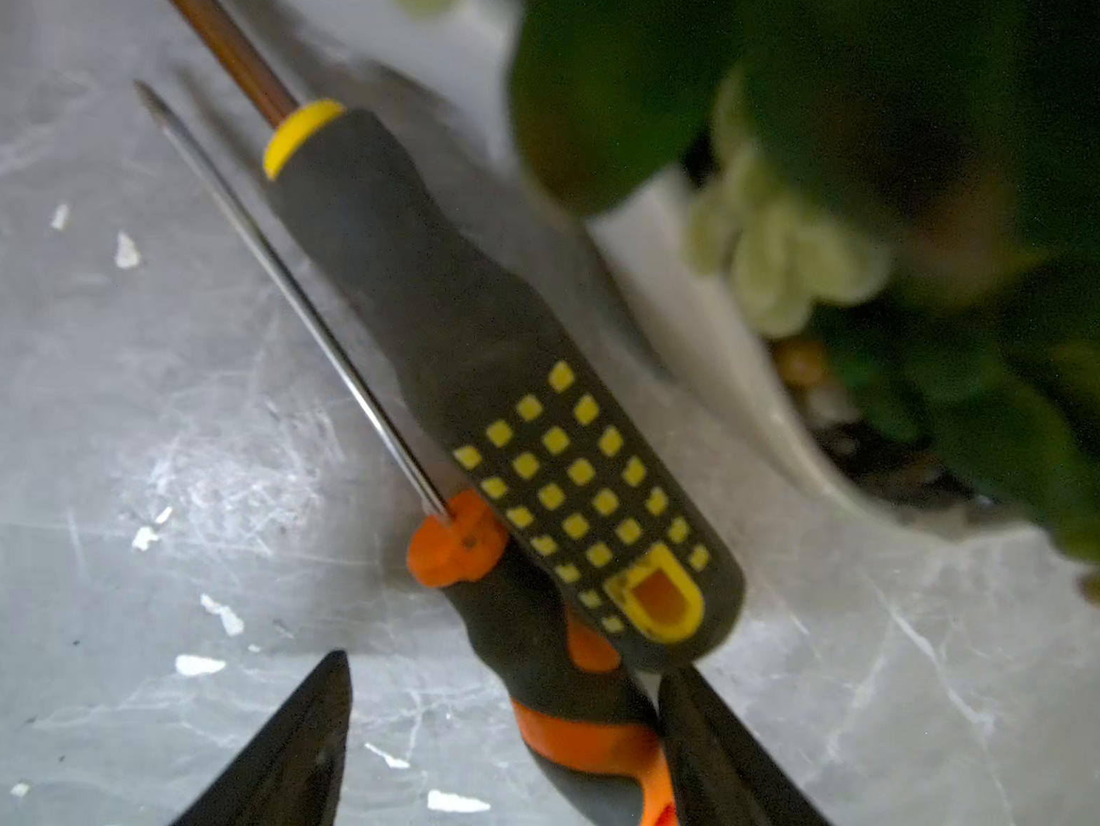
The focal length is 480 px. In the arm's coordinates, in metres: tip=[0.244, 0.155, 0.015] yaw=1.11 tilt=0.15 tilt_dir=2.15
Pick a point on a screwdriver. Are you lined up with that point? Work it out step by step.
Screwdriver: at (584, 712)
Spot straight below the gripper: (490, 673)
Error right in the image ≈ 0.016 m
Error up in the image ≈ 0.002 m
Image right, in the arm's axes = (cos(yaw), sin(yaw)) = (cos(1.11), sin(1.11)) = (0.445, 0.896)
Image up, in the arm's axes = (-sin(yaw), cos(yaw)) = (-0.896, 0.445)
Move = error right * image right + error up * image up = 0.016 * (0.445, 0.896) + 0.002 * (-0.896, 0.445) = (0.005, 0.015) m
Target = tip + move = (0.244, 0.155) + (0.005, 0.015) = (0.249, 0.170) m
Length of the move = sqrt(0.005^2 + 0.015^2) = 0.016 m
Lined up (within 0.02 m)? 0.016 < 0.02, so yes
